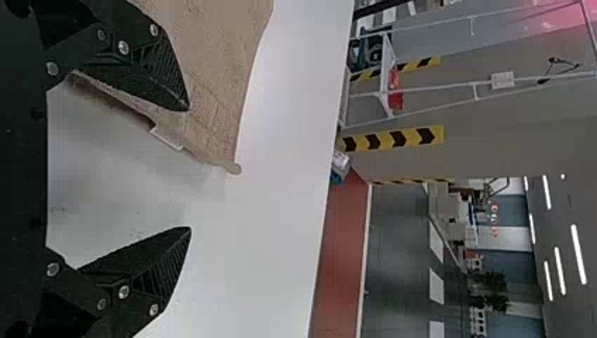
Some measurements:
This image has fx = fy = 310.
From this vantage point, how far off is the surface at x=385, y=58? approx. 2.12 m
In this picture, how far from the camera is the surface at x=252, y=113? approx. 0.34 m
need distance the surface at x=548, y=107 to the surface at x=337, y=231 approx. 1.63 m
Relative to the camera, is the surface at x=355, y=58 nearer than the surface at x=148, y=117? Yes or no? no
